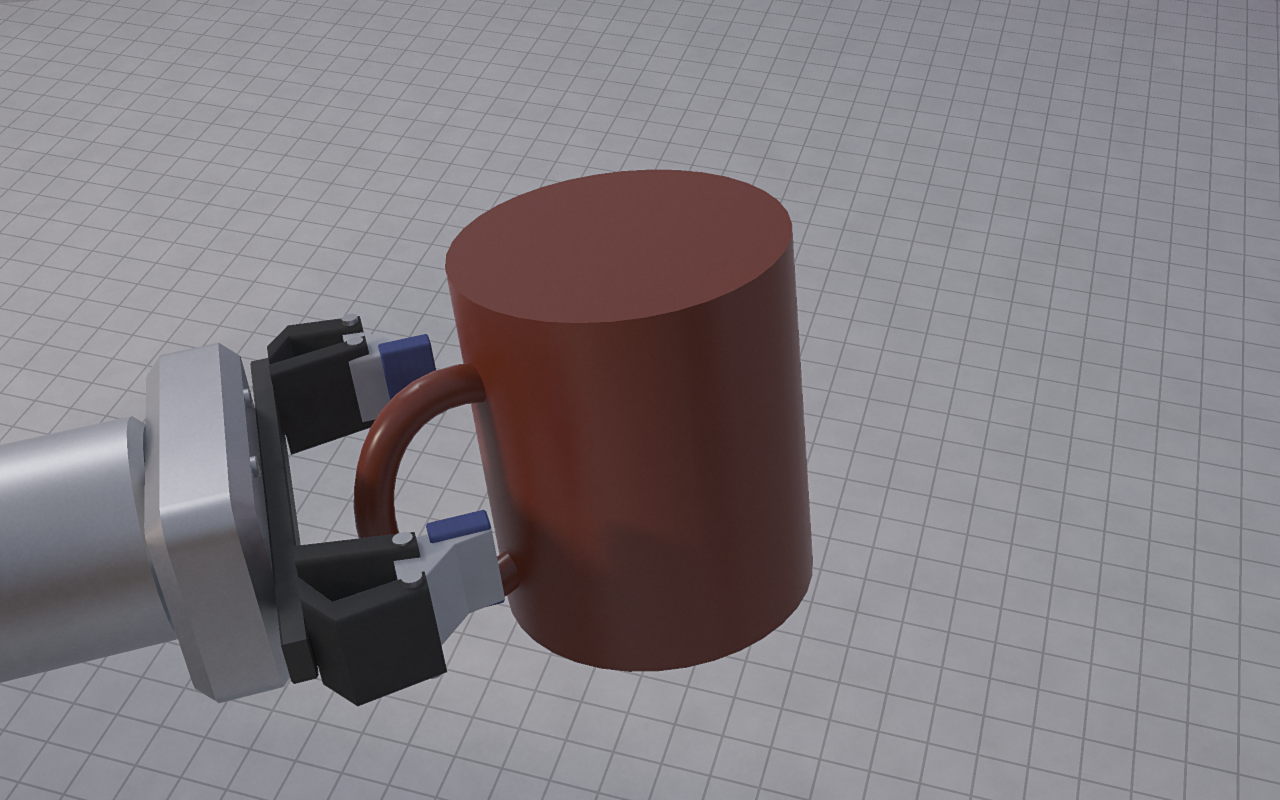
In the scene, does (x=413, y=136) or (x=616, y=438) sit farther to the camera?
(x=413, y=136)

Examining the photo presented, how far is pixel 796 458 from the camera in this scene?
0.397 meters

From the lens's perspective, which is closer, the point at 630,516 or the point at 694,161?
the point at 630,516

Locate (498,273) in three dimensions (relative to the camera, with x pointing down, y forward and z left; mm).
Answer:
(-30, 375, 34)

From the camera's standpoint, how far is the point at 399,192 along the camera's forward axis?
7.481ft

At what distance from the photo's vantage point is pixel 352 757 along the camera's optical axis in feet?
5.068

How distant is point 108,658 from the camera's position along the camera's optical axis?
5.371 feet

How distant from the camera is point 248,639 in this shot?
359 millimetres

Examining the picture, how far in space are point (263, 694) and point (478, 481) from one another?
0.366 meters

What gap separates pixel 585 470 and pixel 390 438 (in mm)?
47

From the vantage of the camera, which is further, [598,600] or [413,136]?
[413,136]

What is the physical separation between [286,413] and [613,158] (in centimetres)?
195.4

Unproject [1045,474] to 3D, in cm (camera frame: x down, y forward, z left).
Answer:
(8.8, 184.4, -47.6)

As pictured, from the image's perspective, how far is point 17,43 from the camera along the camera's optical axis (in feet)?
8.551

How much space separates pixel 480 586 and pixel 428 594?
0.026 meters

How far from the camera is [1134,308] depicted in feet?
6.820

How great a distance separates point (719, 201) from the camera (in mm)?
397
